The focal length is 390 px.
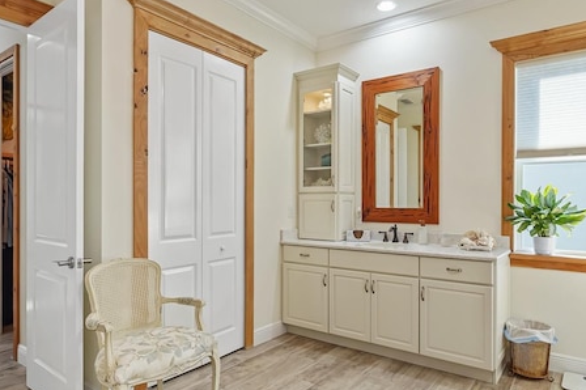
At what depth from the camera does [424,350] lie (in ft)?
9.23

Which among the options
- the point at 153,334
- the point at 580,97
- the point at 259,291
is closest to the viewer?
the point at 153,334

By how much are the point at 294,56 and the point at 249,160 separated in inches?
51.2

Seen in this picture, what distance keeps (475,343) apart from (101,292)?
244 cm

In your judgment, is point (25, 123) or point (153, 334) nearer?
point (153, 334)

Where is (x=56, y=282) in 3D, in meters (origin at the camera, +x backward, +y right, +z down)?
(-2.45, -1.37, 0.52)

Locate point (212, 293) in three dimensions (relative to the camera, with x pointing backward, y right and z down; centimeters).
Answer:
(-314, -62, 79)

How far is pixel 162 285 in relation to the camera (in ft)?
9.27

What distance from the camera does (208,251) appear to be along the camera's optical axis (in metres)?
3.13

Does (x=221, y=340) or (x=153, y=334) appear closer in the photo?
(x=153, y=334)

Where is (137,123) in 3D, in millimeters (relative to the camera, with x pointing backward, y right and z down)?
(-2678, -984, -453)

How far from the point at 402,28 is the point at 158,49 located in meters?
2.15

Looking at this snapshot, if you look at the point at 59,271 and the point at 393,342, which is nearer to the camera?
the point at 59,271

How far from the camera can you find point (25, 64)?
327cm

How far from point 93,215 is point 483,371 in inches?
111

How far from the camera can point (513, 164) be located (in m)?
2.93

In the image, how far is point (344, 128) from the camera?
3739 mm

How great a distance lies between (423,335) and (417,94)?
2.11m

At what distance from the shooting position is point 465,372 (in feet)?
8.80

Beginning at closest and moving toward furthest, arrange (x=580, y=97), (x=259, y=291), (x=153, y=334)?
1. (x=153, y=334)
2. (x=580, y=97)
3. (x=259, y=291)

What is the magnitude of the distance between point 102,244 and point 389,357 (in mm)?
2278

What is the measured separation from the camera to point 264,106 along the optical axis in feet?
11.9

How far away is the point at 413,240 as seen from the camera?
3442 mm
